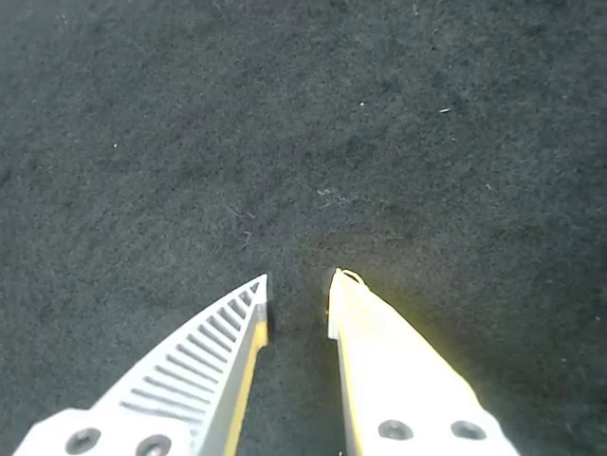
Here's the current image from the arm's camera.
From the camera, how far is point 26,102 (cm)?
about 17.0 centimeters
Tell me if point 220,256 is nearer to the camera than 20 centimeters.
yes
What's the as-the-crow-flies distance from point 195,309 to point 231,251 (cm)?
about 2.4 centimeters
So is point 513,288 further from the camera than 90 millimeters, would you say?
yes
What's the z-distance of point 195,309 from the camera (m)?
about 0.151 meters
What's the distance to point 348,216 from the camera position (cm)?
about 14.6 centimeters
